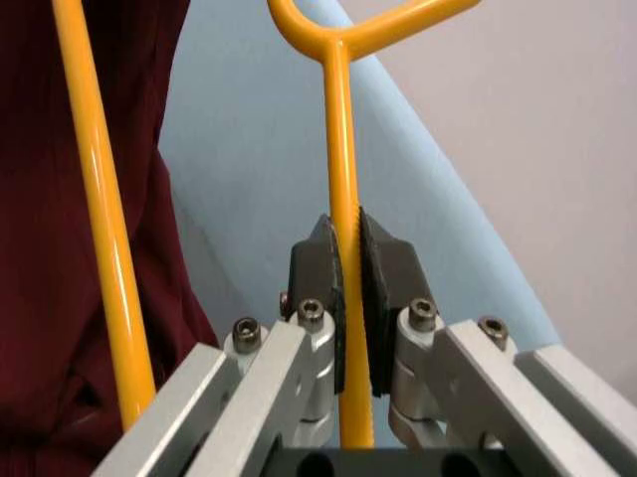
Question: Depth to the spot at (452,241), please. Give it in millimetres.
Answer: 477 millimetres

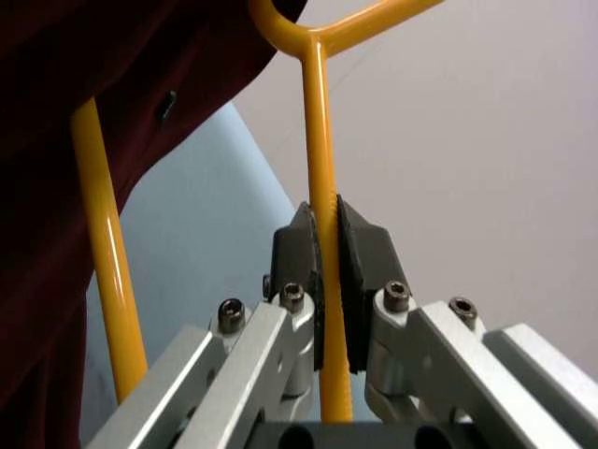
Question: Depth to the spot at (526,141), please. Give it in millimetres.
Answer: 524 millimetres

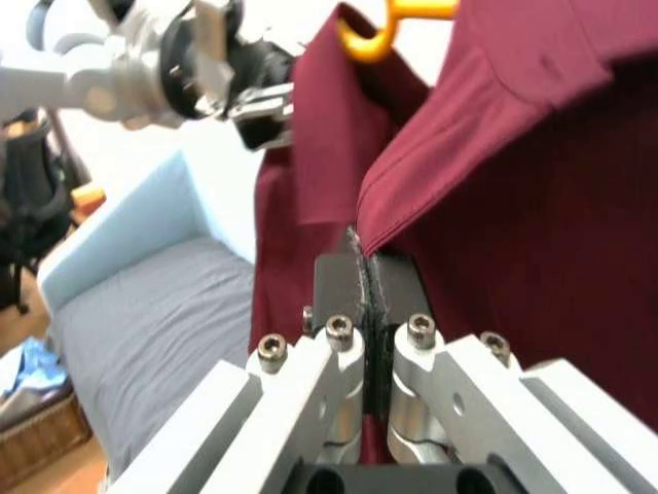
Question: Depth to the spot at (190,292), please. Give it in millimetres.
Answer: 1124 millimetres

